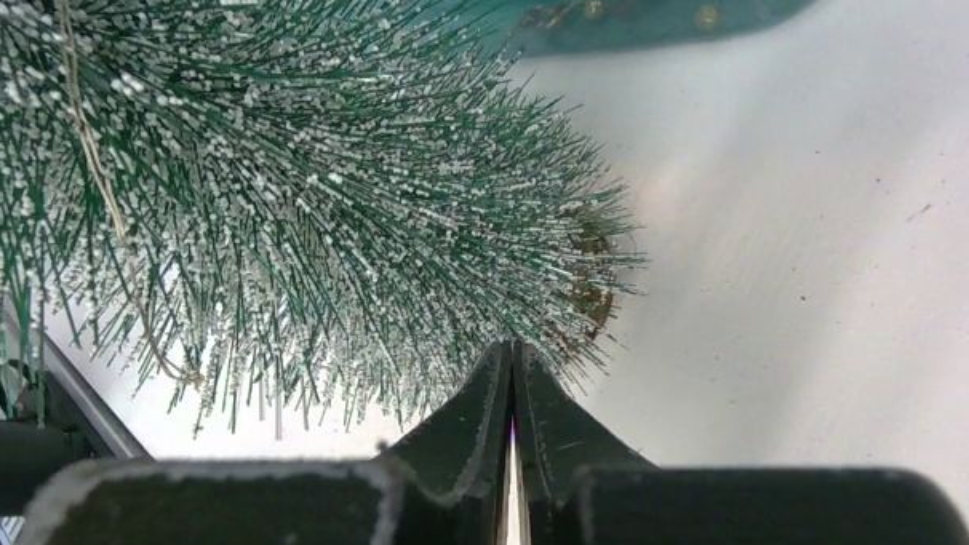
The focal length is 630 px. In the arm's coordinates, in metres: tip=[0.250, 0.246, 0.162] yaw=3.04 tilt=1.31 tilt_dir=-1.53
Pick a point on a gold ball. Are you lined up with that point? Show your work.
Gold ball: at (705, 21)
Where the gripper would land if lowered straight down: (676, 437)
Offset right in the image ~ 0.041 m
Offset up in the image ~ 0.193 m
Image right, in the arm's axes = (cos(yaw), sin(yaw)) = (cos(3.04), sin(3.04)) = (-0.995, 0.101)
Image up, in the arm's axes = (-sin(yaw), cos(yaw)) = (-0.101, -0.995)
Move = offset right * image right + offset up * image up = 0.041 * (-0.995, 0.101) + 0.193 * (-0.101, -0.995) = (-0.060, -0.188) m
New position = tip + move = (0.250, 0.246) + (-0.060, -0.188) = (0.190, 0.058) m
Distance to move = sqrt((-0.060)**2 + (-0.188)**2) = 0.197 m
Lined up (within 0.02 m)? 0.197 >= 0.02, so no
